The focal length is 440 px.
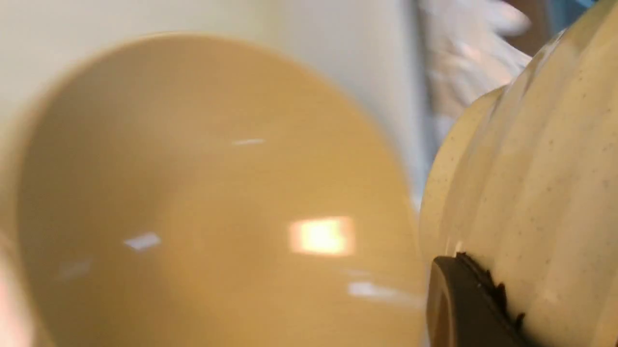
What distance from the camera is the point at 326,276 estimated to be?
0.272m

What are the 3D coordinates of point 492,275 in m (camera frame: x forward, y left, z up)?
(0.101, -0.042, -0.022)

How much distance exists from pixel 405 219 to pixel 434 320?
0.536 feet

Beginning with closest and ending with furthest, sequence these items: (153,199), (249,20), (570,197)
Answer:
1. (570,197)
2. (153,199)
3. (249,20)

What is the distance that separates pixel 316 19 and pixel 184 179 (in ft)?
0.712

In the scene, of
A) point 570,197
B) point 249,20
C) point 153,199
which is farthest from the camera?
point 249,20

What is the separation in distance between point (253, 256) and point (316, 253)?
0.041 meters

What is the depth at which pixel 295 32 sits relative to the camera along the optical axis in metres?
0.398

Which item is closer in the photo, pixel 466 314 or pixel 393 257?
pixel 466 314

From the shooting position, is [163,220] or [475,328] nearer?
[475,328]

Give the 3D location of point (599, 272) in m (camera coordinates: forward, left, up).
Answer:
(0.076, -0.050, -0.016)

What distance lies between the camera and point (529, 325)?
0.088 meters

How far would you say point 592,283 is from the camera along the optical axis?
7.7cm

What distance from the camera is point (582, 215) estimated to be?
0.262 ft

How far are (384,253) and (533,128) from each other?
187mm

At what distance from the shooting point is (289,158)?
0.276m

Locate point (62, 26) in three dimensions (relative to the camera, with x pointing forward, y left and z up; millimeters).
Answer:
(322, 183, 113)

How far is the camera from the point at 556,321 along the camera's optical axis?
0.273ft

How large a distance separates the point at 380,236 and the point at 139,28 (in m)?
0.253

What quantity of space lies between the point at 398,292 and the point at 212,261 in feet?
0.370

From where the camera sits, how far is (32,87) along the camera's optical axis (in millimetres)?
304

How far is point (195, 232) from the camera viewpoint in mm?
253
